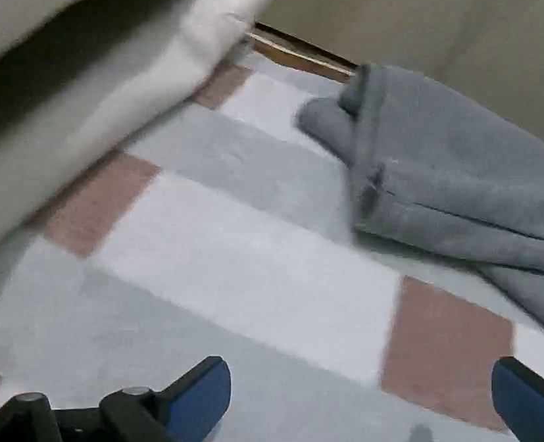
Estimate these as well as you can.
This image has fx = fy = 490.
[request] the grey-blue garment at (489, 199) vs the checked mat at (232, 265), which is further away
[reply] the grey-blue garment
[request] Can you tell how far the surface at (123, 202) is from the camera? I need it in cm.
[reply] 22.7 cm
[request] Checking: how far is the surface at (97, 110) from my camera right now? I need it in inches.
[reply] 8.3 in
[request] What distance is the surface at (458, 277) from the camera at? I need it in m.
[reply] 0.244 m
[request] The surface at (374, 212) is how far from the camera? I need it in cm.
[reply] 24.1 cm
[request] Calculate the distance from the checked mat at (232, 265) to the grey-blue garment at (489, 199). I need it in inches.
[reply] 5.9 in
